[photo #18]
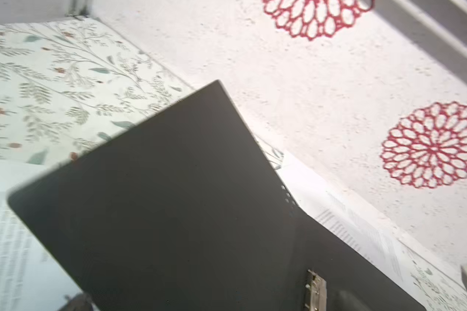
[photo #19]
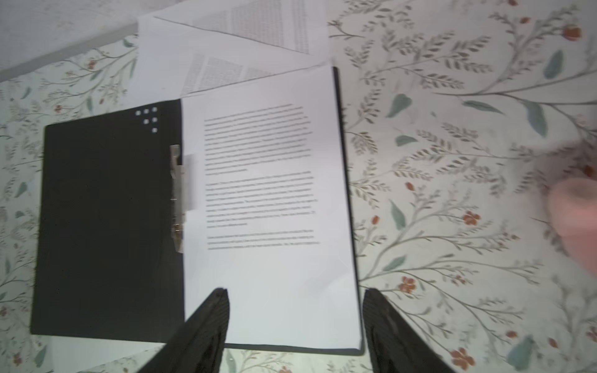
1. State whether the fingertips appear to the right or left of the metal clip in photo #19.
Right.
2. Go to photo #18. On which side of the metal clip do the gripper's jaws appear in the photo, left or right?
Left.
